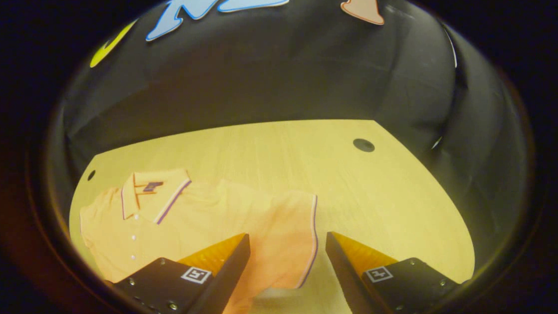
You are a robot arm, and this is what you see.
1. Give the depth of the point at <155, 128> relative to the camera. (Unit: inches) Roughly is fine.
15 inches
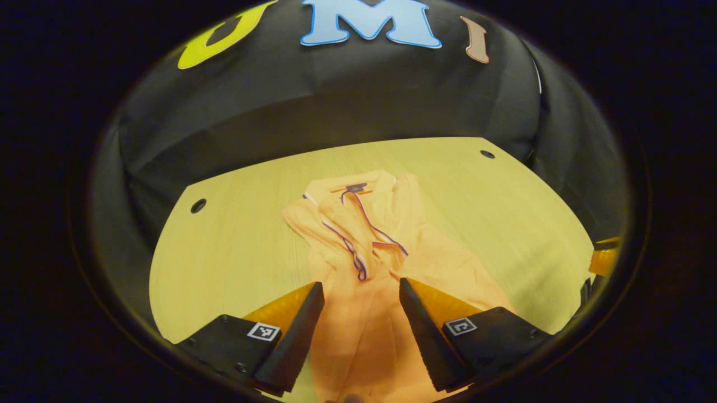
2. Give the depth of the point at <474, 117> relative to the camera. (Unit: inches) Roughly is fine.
19 inches
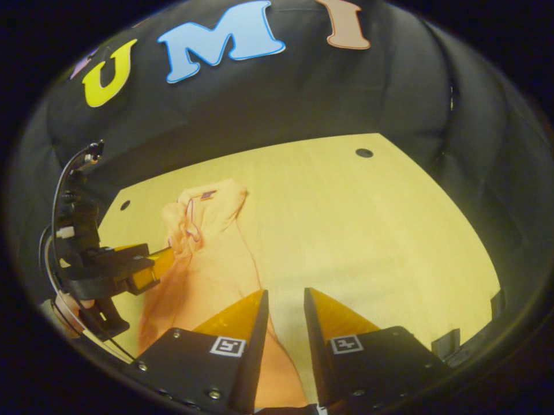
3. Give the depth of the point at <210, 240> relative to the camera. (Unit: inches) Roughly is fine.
13 inches
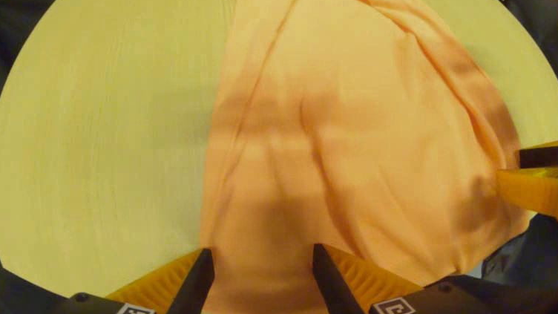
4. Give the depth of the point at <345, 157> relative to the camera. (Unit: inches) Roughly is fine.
7 inches
